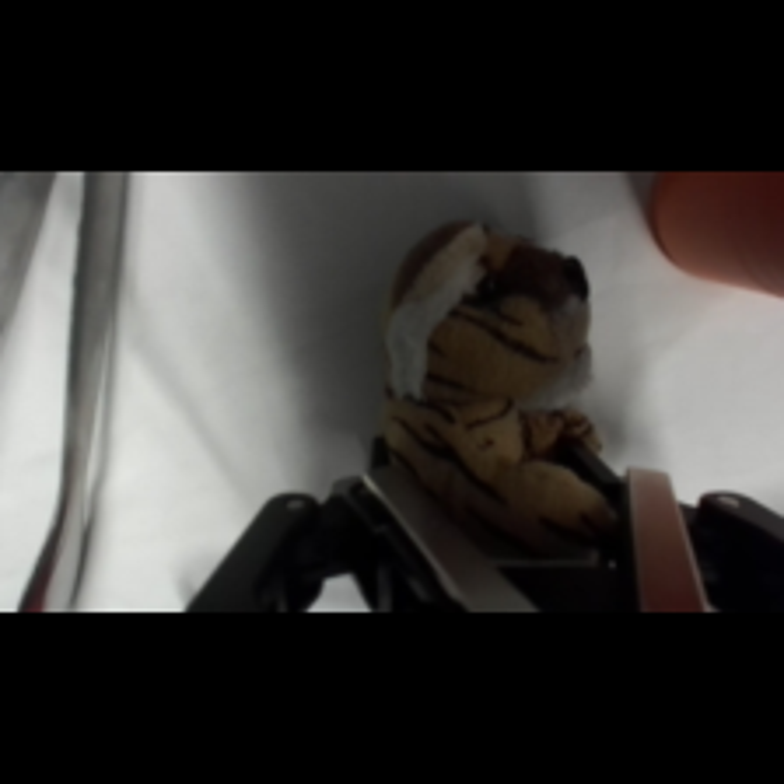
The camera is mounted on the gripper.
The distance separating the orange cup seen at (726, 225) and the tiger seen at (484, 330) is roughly 2.9 inches.
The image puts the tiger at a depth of 4.1 inches.
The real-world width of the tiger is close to 2.3 inches.
